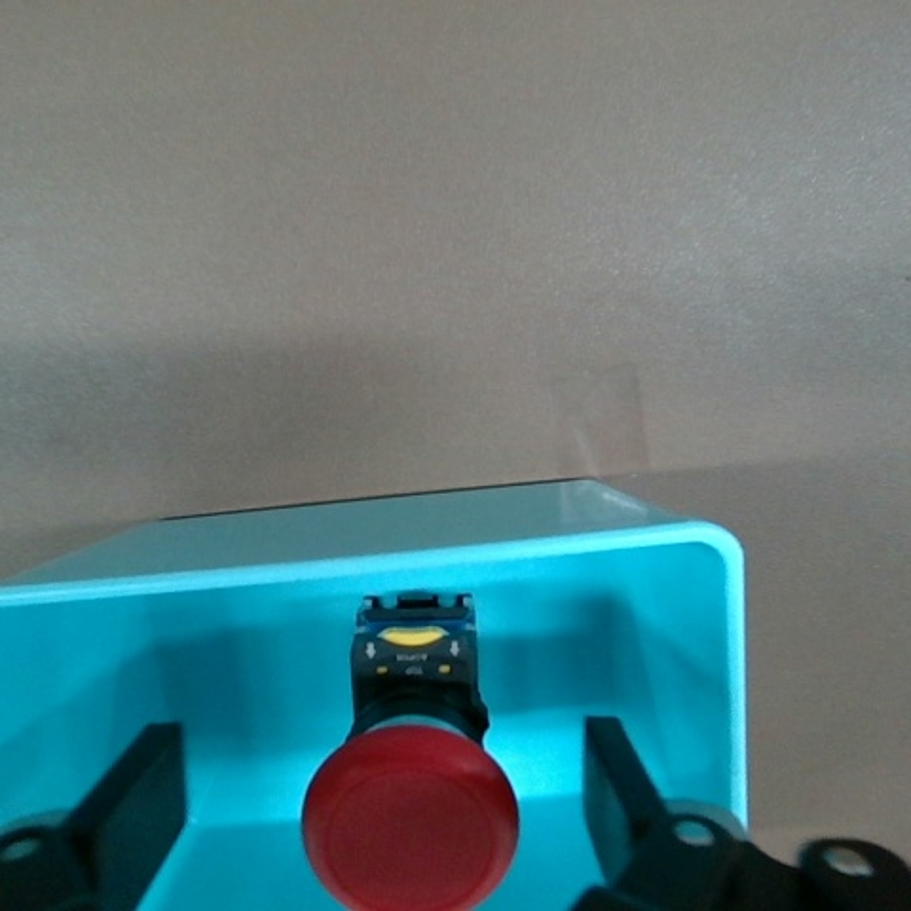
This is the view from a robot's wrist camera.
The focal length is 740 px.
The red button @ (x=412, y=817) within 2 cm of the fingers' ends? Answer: No
